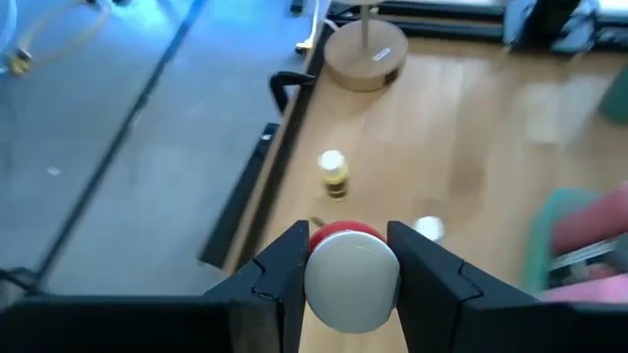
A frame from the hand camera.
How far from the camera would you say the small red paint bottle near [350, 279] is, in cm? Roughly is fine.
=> 8 centimetres
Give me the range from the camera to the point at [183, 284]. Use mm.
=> 1306 millimetres
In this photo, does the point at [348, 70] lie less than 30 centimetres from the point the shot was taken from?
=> no
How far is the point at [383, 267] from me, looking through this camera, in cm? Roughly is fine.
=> 8 centimetres
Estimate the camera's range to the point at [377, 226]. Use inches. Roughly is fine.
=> 17 inches
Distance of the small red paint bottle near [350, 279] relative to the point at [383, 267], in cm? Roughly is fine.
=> 1 centimetre
